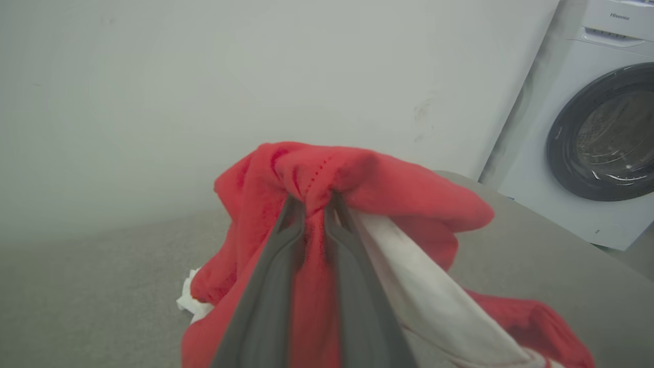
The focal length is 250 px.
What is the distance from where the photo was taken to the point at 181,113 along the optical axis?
1.467 ft

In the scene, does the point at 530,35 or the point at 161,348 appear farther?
the point at 530,35

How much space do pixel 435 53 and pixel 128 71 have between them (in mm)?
690

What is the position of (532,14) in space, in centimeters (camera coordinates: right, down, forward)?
(67.9, -53.1, 77.8)

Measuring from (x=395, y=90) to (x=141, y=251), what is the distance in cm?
62.7

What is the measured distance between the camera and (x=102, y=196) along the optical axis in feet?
1.463

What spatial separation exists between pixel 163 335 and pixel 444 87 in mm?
828

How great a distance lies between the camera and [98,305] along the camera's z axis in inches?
8.84

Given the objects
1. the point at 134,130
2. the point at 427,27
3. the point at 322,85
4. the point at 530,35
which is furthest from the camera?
the point at 530,35

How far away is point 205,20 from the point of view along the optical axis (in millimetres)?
404

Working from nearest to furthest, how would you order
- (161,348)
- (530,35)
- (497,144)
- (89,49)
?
1. (161,348)
2. (89,49)
3. (530,35)
4. (497,144)

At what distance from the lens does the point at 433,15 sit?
1.998ft

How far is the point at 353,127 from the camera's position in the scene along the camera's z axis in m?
0.642

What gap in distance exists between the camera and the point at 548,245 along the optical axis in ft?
1.383

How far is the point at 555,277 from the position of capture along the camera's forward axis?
1.130 ft

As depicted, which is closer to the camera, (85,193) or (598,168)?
(85,193)

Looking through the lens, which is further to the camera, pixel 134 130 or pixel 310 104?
pixel 310 104

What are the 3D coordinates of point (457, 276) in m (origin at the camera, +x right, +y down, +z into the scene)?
(0.170, 0.128, 0.316)

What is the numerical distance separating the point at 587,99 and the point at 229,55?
1136 millimetres

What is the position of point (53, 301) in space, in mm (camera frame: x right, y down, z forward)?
(-257, 119, 221)

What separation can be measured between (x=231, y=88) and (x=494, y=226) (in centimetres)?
54.5

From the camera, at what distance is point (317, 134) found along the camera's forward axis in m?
0.601

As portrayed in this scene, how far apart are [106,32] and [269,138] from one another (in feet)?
1.012
